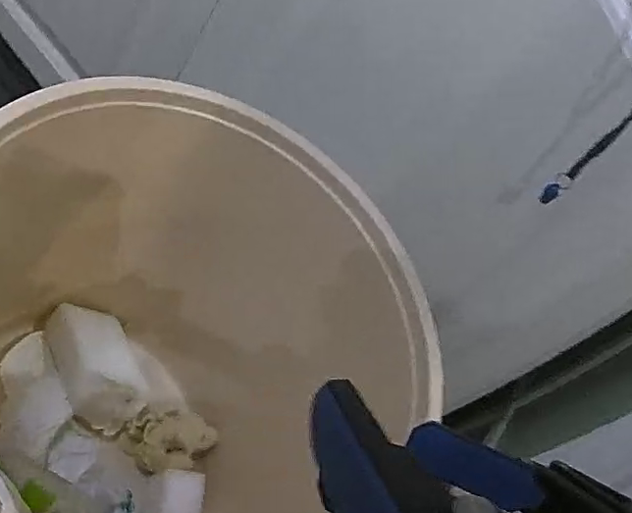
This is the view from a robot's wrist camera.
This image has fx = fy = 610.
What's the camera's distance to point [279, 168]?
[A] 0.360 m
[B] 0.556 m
A
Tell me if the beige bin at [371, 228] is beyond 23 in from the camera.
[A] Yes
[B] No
B
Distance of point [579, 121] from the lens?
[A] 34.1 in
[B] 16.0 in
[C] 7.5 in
B
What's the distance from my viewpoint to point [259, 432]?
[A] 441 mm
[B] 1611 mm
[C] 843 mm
A
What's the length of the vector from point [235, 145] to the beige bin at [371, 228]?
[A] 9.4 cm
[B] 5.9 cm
A
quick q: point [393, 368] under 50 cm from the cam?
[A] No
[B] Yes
B
